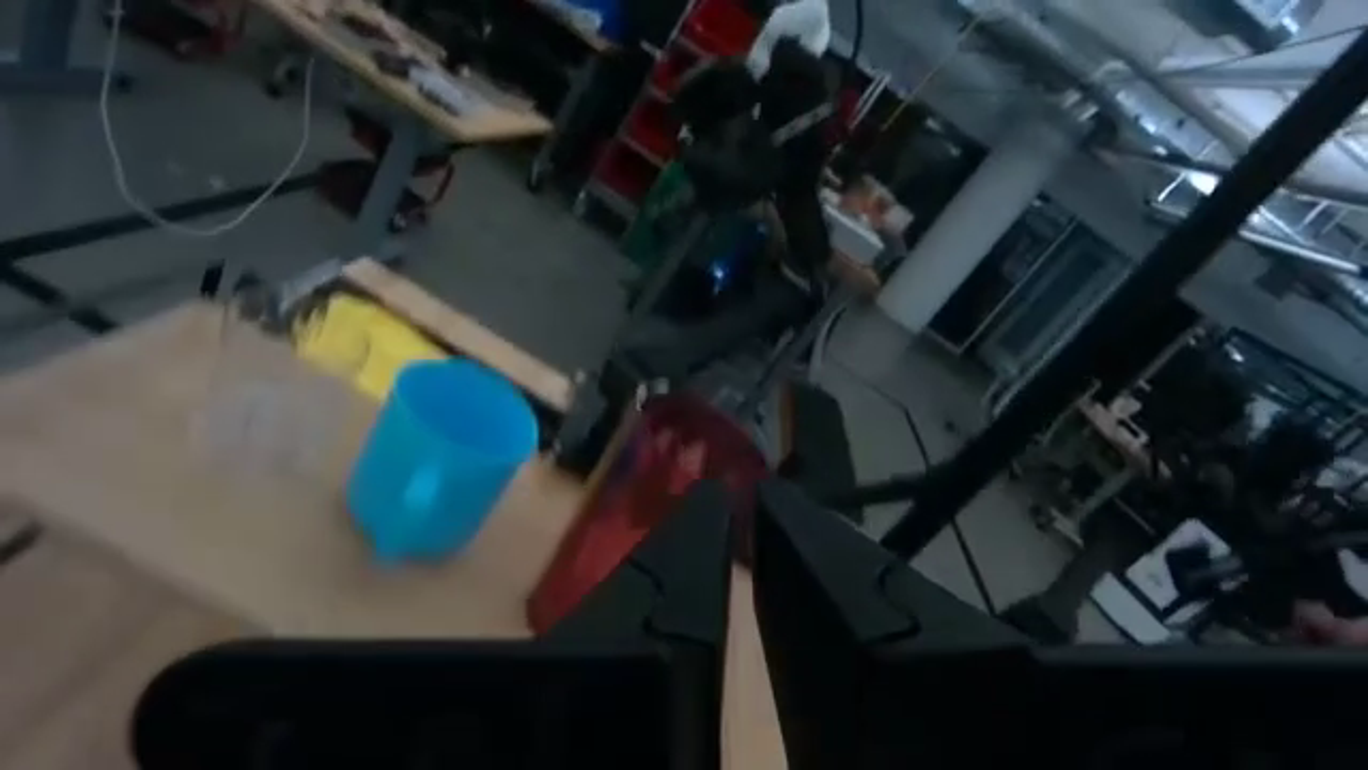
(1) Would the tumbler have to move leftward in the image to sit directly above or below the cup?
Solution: Yes.
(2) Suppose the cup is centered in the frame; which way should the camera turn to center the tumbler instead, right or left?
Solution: Right.
